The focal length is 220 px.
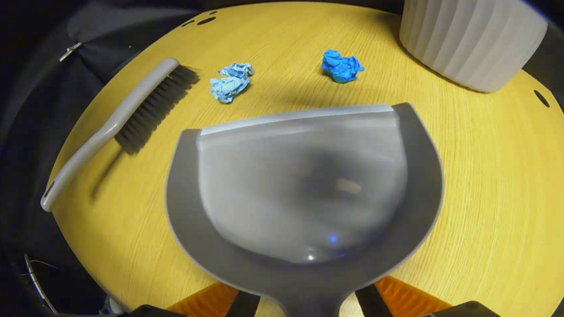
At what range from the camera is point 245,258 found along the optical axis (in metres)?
0.136

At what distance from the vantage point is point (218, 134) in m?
0.191

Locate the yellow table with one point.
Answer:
[507,203]

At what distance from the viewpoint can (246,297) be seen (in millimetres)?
97

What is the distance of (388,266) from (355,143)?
11.1cm

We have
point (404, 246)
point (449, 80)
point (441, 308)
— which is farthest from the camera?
point (449, 80)

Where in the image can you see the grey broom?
(125, 120)

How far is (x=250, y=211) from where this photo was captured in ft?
0.527

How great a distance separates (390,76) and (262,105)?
0.151m

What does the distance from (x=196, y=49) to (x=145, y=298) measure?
42.6cm

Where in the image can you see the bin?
(468, 25)

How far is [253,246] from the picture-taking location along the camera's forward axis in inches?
5.78

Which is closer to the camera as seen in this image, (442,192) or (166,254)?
(442,192)

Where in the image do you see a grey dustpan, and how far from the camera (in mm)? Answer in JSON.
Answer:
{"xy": [303, 190], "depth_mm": 160}

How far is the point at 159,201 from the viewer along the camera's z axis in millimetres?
186

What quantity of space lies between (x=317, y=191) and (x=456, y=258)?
5.48 inches

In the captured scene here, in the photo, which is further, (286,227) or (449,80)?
(449,80)

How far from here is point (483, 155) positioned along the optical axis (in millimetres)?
144

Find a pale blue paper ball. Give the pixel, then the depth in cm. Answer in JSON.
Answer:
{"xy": [229, 82], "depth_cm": 21.3}

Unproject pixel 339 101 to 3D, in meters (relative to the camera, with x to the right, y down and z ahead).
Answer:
(0.056, -0.066, 0.199)

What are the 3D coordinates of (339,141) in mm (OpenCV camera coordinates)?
(47, -17, 170)

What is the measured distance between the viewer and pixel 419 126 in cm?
13.8
